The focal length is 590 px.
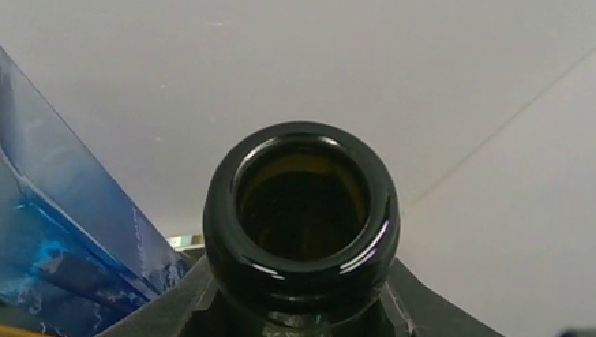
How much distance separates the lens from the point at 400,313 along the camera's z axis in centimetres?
9.4

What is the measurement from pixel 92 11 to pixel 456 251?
15.96 inches

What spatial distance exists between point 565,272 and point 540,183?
0.242ft

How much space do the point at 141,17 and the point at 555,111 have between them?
33.7 cm

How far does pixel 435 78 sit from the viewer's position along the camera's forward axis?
0.427 m

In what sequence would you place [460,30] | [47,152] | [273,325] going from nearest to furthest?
1. [273,325]
2. [47,152]
3. [460,30]

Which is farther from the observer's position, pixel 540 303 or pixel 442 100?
pixel 540 303

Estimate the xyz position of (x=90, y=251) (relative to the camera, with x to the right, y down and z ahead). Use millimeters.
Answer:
(-95, 38, 271)

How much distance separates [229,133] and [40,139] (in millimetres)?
183

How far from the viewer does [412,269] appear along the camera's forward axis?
2.008ft

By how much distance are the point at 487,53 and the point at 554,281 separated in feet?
0.643

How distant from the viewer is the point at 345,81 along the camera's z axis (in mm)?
400

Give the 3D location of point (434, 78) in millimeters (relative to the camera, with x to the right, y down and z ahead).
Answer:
(99, -65, 426)

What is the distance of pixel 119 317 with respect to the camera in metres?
0.330

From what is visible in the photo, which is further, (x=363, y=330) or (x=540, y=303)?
(x=540, y=303)

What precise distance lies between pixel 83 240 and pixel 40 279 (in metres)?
0.033

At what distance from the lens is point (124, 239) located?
310 mm

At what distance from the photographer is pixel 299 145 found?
0.342 ft

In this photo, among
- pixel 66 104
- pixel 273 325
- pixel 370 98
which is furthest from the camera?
pixel 370 98

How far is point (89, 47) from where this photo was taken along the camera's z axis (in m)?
0.298

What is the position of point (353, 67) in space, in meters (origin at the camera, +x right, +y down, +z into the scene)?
(0.037, -0.066, 0.390)

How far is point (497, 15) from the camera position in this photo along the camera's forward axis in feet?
1.254

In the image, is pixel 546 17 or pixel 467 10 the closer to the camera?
pixel 467 10
